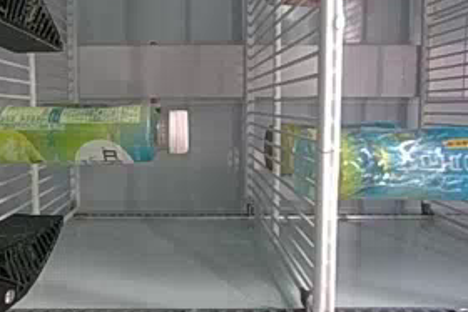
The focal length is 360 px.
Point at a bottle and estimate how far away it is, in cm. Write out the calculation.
Location: (71, 135)
Edges: (87, 107), (87, 164)
Size in the image = 164 - 107 = 57 px
Actual size ~ 5.2 cm
Depth = focal length * actual size / size in the image = 360 * 5.2 / 57 = 32.8 cm
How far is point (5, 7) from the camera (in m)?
0.149
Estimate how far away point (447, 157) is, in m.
0.301
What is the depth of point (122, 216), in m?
0.573
